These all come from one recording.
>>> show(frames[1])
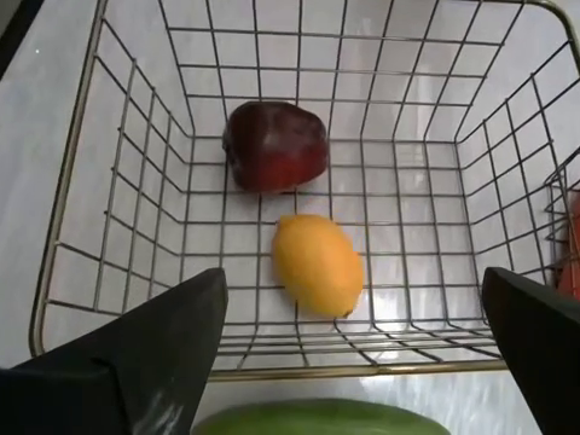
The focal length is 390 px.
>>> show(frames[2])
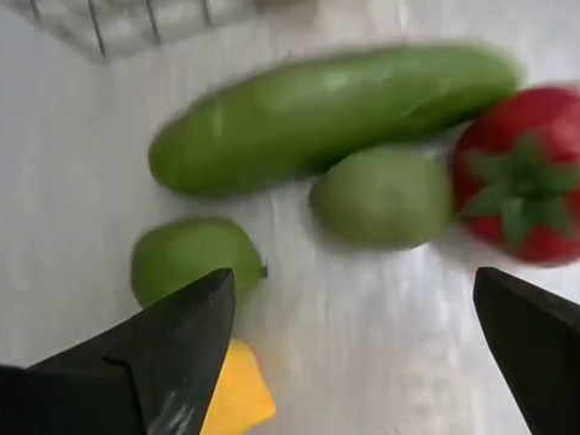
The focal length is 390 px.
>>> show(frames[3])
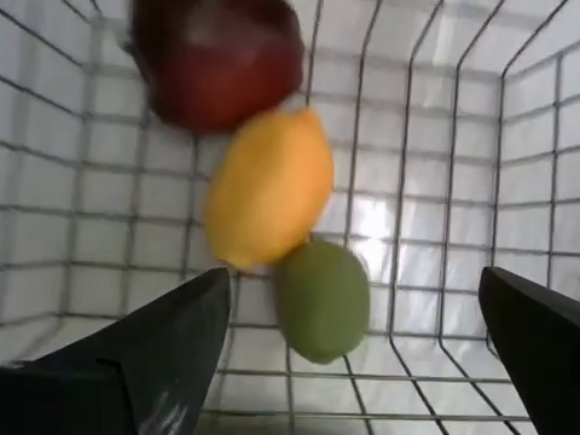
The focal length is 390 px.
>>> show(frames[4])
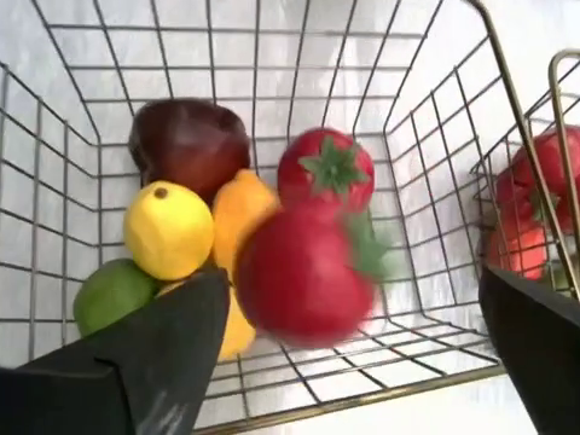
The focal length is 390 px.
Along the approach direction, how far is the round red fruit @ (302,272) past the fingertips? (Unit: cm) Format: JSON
{"value_cm": 2.1}

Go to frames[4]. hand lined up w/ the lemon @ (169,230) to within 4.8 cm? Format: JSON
{"value": false}

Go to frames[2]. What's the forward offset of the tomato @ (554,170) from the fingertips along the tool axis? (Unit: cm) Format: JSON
{"value_cm": 3.6}

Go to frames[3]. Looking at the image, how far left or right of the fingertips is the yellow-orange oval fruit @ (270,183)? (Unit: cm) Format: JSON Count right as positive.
{"right_cm": -3.1}

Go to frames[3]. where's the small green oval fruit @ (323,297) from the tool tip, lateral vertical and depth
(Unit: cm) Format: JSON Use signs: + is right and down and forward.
{"right_cm": -0.8, "down_cm": 4.0, "forward_cm": 5.9}

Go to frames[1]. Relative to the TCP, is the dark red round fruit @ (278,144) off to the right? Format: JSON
{"value": false}

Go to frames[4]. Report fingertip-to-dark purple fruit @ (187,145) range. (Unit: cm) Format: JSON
{"value_cm": 17.6}

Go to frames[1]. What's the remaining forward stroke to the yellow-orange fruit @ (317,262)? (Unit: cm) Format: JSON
{"value_cm": 13.7}

